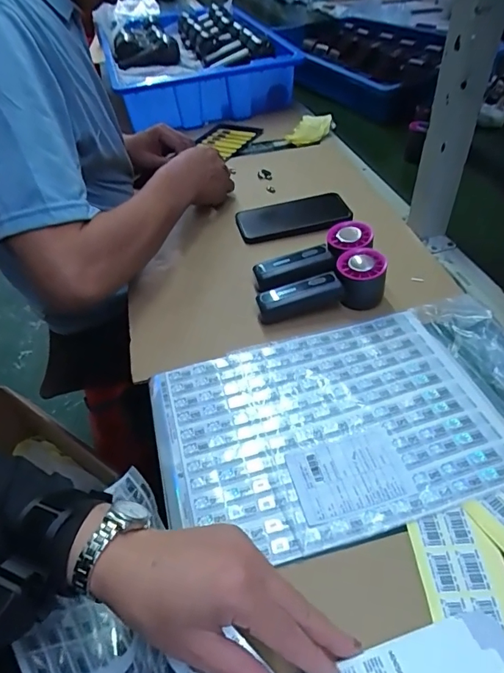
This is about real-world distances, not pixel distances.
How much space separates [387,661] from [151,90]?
3.315 ft

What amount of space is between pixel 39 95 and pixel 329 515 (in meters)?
0.494

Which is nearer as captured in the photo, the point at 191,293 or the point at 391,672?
the point at 391,672

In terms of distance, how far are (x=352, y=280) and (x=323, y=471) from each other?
22.3 cm

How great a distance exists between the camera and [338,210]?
0.690m

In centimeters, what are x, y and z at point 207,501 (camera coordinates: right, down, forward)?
(-3.9, 14.6, 40.1)

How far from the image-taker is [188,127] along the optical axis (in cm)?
102.2

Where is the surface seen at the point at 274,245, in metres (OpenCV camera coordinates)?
(0.033, -0.135, 0.670)

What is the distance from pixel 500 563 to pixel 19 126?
1.878 feet

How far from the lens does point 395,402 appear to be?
45.5cm

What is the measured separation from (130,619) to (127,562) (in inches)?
1.24

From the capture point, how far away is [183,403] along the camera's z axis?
47.4 cm

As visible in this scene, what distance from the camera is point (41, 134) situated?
0.463 metres

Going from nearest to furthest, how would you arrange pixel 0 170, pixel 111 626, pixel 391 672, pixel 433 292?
pixel 391 672 < pixel 111 626 < pixel 0 170 < pixel 433 292

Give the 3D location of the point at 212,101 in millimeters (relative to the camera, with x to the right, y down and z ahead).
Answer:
(-88, -526, 1015)

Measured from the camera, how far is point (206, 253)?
0.672 m

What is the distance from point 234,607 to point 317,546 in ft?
0.400

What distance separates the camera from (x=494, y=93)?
1.059 m

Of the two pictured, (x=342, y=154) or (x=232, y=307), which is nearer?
(x=232, y=307)

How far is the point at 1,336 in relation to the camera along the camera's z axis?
1.703 meters

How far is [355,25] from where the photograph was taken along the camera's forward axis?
133.0 cm

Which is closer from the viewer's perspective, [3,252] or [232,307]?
[232,307]

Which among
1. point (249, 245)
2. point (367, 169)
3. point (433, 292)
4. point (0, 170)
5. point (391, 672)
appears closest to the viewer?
point (391, 672)
